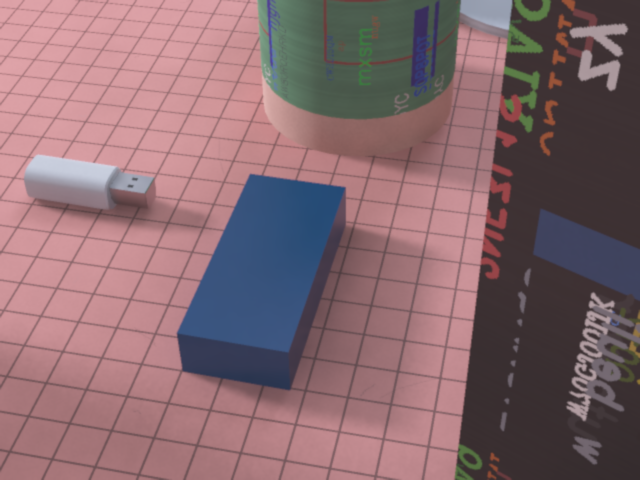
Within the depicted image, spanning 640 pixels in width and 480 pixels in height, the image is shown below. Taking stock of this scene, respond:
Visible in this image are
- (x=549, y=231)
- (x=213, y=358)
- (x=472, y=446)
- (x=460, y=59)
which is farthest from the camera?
(x=460, y=59)

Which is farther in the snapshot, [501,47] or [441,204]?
[501,47]

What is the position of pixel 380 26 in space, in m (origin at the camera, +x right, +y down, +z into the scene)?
(0.018, -0.064, 0.316)

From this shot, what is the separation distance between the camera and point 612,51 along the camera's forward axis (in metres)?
0.140

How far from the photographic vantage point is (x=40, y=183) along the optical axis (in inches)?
12.84

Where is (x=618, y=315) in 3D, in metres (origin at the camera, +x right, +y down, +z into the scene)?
(0.047, 0.012, 0.167)

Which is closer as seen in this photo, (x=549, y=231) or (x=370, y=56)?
(x=549, y=231)

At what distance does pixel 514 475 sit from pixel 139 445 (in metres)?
0.100

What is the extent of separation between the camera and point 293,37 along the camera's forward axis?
1.071 ft

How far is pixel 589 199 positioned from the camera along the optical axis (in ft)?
0.515

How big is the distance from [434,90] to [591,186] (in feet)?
0.631

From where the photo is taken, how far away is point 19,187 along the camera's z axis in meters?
0.339

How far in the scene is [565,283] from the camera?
17.0 centimetres

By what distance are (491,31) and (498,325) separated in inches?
9.43

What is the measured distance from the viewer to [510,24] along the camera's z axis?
0.148m

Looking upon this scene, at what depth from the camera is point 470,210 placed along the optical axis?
0.327m
